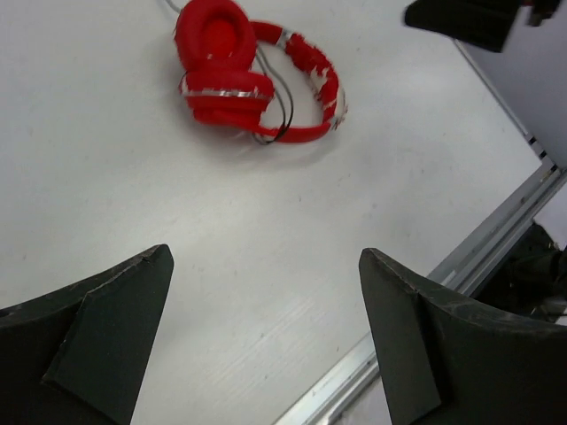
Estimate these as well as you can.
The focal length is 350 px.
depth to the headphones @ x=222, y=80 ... 32 cm
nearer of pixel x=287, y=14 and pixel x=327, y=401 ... pixel x=327, y=401
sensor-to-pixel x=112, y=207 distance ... 32 cm
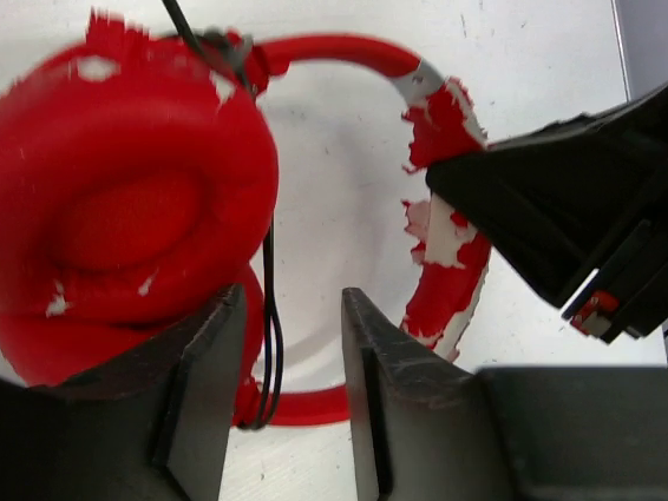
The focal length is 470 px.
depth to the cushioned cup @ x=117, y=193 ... 11 cm
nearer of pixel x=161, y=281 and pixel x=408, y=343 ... pixel x=408, y=343
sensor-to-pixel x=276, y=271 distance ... 24 cm
